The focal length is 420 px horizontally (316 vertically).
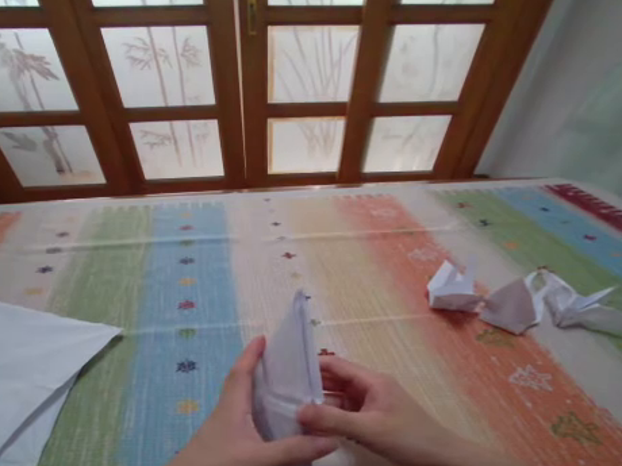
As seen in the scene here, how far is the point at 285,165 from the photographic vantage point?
2331mm

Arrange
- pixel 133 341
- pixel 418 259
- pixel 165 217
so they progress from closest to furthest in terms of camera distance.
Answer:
1. pixel 133 341
2. pixel 418 259
3. pixel 165 217

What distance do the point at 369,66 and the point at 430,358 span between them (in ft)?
6.51

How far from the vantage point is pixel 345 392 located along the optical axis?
0.964 ft

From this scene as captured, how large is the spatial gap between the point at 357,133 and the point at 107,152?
1209 millimetres

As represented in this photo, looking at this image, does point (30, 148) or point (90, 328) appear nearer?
point (90, 328)

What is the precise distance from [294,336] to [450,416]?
221mm

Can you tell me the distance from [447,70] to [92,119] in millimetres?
1573

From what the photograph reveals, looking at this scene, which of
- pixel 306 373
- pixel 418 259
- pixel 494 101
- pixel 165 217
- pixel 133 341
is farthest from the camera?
pixel 494 101

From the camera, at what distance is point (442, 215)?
2.527ft

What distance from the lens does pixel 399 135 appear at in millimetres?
2358

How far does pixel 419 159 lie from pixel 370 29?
786mm

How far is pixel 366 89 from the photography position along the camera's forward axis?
2.17 meters

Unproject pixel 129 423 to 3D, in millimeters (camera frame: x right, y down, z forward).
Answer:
(-163, 224, 325)

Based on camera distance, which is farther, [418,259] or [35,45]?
[35,45]

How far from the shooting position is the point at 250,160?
2315 mm

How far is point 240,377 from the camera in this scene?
278mm

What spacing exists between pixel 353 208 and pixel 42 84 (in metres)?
1.71

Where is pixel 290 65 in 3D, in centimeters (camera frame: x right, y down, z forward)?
(-9.9, -90.9, 206.4)

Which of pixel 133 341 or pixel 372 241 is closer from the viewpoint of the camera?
pixel 133 341

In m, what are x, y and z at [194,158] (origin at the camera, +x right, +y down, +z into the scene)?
(-0.590, -0.481, 2.239)

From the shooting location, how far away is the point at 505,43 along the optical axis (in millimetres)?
2132

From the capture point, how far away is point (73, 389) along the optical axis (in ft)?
1.17
